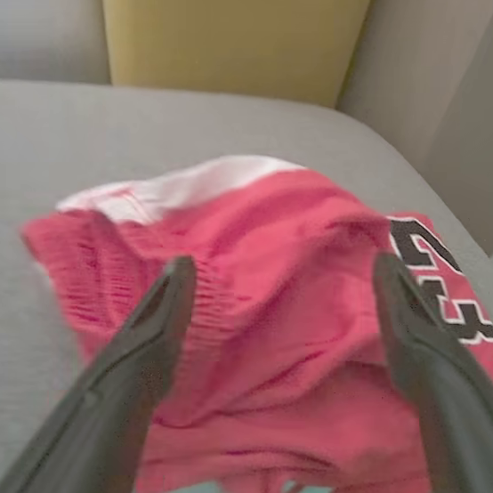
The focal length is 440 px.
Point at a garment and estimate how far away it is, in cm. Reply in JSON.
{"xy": [282, 412], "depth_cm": 16.6}
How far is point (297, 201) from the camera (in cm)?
21.1
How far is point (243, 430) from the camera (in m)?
0.159
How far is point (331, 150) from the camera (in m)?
0.418
